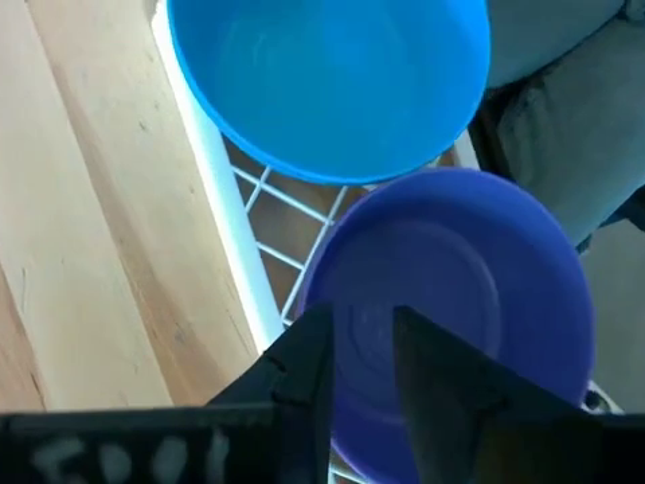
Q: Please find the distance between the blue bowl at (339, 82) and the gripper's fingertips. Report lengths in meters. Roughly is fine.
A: 0.13
